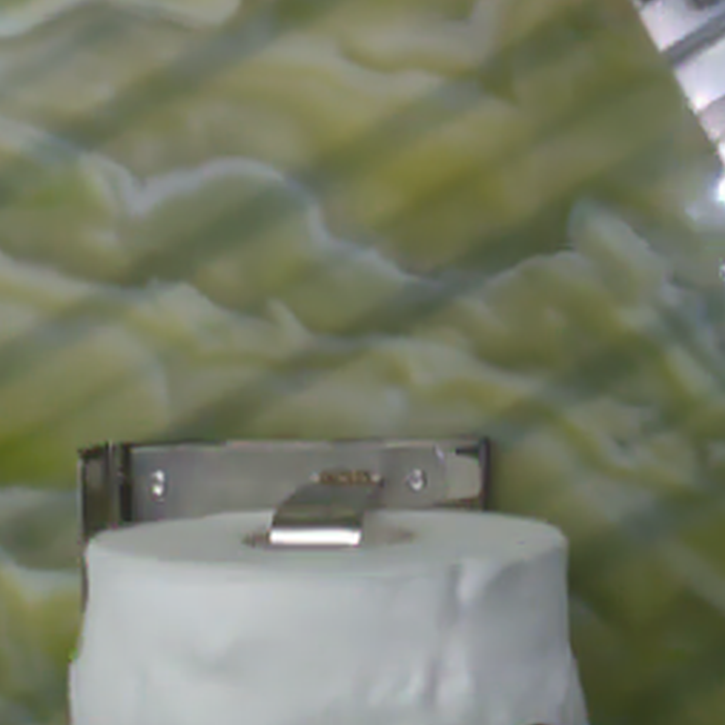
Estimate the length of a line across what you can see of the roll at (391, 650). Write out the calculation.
Physical size ~ 9.3 cm
Edges: (74, 656), (567, 647)
Size in the image = sqrt((567 - 74)**2 + (656 - 647)**2) = 493 px
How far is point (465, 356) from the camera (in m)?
0.328
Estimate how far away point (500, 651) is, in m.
0.227
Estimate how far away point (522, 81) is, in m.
0.327
